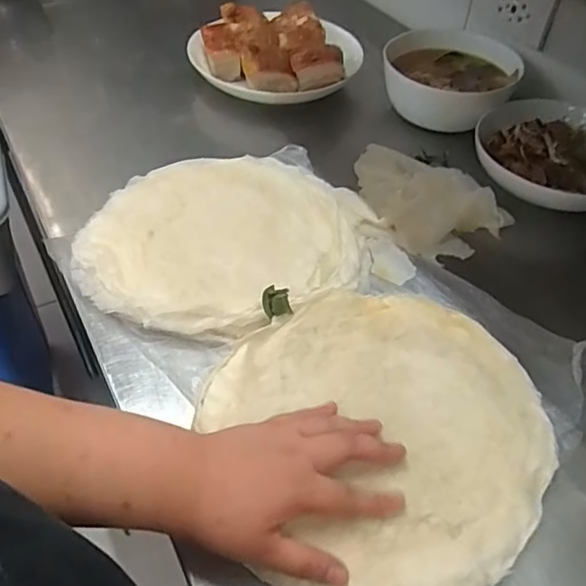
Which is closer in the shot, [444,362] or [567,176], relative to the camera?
[444,362]

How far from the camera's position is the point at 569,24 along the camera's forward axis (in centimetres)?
74.8

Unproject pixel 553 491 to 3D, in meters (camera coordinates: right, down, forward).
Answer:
(0.199, 0.152, 0.436)

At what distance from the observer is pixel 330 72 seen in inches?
30.32

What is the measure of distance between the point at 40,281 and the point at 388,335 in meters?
1.343

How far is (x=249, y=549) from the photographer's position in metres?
0.355

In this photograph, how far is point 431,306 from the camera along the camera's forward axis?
526 mm

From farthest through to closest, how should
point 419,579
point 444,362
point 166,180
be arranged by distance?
point 166,180
point 444,362
point 419,579

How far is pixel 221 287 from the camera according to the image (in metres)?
0.551

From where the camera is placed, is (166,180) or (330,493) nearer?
(330,493)

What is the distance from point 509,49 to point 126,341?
65.7 cm

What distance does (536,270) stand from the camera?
0.709 meters

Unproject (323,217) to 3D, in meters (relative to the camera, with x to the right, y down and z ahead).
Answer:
(0.033, -0.082, 0.623)

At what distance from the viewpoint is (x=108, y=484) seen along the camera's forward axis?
33.5cm

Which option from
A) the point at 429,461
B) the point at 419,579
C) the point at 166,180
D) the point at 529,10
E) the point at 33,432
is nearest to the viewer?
the point at 33,432

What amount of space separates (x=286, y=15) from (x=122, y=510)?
77.3 centimetres

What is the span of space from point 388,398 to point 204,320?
17.9 cm

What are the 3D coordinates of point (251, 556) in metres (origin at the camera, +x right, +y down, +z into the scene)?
(-0.026, 0.164, 0.356)

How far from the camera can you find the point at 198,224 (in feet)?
2.025

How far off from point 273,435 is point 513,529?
0.591ft

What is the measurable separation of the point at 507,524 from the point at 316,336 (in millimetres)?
203

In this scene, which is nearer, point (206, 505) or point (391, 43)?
point (206, 505)

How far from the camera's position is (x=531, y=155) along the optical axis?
26.88 inches
